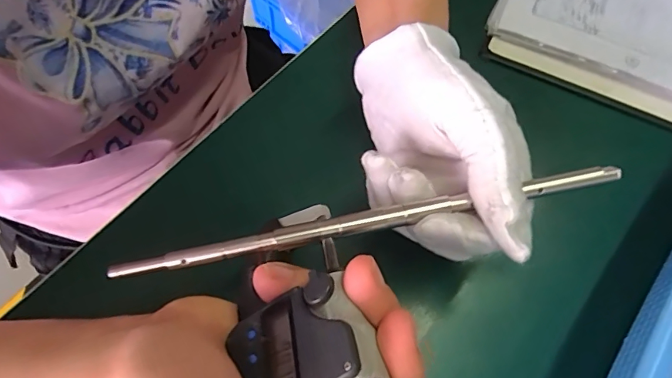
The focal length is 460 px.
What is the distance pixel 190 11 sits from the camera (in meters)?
0.271

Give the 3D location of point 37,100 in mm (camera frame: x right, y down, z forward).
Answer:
(-150, -45, 230)

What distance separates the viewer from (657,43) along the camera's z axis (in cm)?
30.4

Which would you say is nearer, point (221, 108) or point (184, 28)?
point (184, 28)

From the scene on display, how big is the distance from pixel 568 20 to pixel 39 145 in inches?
13.33

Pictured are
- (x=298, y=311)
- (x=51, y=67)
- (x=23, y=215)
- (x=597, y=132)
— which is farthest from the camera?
(x=23, y=215)

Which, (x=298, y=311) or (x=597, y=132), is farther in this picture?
(x=597, y=132)

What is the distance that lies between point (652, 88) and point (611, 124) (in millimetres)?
35

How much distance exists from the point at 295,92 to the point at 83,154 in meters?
0.152

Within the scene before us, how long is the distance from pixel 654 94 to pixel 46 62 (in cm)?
35.1

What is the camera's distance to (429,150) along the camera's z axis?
0.217 m

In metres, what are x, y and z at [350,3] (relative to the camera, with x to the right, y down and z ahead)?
(0.028, -0.361, 0.890)

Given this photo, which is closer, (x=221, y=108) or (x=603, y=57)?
(x=603, y=57)

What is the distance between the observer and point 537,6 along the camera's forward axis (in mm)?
314

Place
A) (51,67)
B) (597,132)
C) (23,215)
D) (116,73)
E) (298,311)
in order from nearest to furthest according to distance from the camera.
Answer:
(298,311), (51,67), (116,73), (597,132), (23,215)

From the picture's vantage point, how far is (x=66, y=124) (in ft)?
0.830

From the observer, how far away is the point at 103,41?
0.247m

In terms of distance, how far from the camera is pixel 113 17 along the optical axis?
0.248 metres

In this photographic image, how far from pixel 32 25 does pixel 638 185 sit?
34.0cm

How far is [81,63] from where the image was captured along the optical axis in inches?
9.49

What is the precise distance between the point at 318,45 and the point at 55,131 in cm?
16.6

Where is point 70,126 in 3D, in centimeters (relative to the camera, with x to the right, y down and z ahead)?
(-14.8, -3.5, 25.6)

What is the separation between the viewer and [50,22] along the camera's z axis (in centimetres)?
22.3
